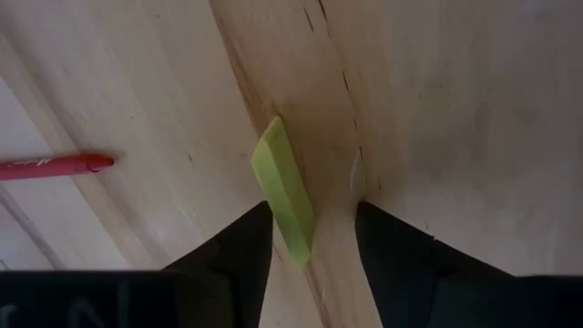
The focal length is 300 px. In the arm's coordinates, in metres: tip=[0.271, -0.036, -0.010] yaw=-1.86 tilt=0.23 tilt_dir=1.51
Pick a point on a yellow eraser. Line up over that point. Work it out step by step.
Yellow eraser: at (274, 164)
Where the gripper would land: (320, 218)
Gap right in the picture ≈ -0.012 m
Gap up in the picture ≈ 0.027 m
Picture right, in the arm's axes = (cos(yaw), sin(yaw)) = (cos(-1.86), sin(-1.86)) = (-0.285, -0.958)
Picture up, in the arm's axes = (-sin(yaw), cos(yaw)) = (0.958, -0.285)
Move = gap right · picture right + gap up · picture up = -0.012 · (-0.285, -0.958) + 0.027 · (0.958, -0.285) = (0.029, 0.004) m
New position = tip + move = (0.271, -0.036) + (0.029, 0.004) = (0.300, -0.032) m
Distance to move = √(0.029² + 0.004²) = 0.029 m
Already lined up (within 0.02 m)? 0.029 ≥ 0.02, so no
